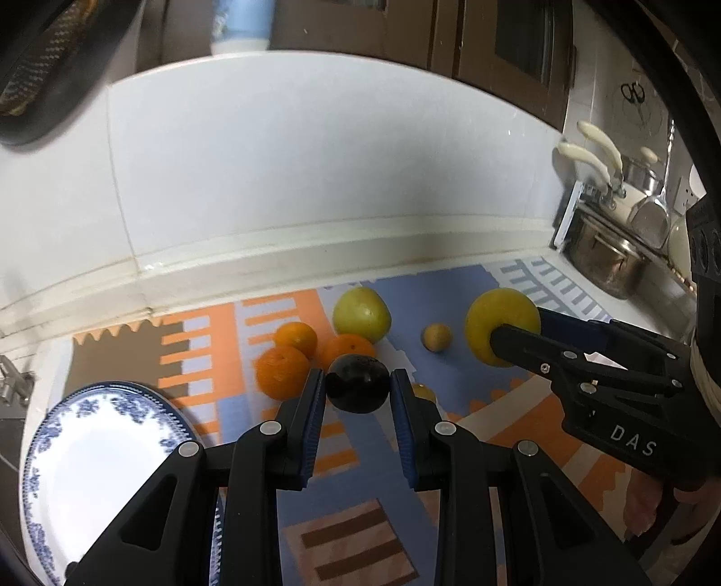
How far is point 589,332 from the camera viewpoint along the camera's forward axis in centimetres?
12.6

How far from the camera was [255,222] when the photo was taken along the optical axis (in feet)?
0.857

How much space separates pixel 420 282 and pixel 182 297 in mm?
272

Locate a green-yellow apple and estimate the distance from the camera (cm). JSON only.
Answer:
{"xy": [361, 314], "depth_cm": 21.6}

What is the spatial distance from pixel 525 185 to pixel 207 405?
0.526m

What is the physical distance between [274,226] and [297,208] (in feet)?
0.101

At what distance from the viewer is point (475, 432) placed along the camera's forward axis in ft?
0.590

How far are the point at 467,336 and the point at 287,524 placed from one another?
0.529ft

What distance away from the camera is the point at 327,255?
0.999 feet

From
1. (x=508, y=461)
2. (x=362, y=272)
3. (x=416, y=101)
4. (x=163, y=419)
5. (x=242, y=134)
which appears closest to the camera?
(x=508, y=461)

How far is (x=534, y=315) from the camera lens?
14.2 centimetres

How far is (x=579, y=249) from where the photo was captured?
41.6cm

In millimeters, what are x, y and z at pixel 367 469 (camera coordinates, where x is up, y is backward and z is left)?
(-106, -157, -6)

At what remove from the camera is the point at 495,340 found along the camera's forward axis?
0.462ft

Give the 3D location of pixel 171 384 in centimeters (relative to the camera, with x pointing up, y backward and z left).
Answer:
(-6.4, -18.5, 15.4)

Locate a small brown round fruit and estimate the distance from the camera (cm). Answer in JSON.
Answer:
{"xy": [435, 337], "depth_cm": 23.1}

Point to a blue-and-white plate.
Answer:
(103, 459)

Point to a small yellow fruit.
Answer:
(423, 391)

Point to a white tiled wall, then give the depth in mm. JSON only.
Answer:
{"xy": [315, 171], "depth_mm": 252}

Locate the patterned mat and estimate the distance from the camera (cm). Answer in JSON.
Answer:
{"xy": [360, 473], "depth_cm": 15.5}

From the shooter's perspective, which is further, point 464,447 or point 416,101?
point 416,101

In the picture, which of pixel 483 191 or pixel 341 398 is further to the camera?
pixel 483 191

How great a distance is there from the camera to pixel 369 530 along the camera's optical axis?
12.5 cm
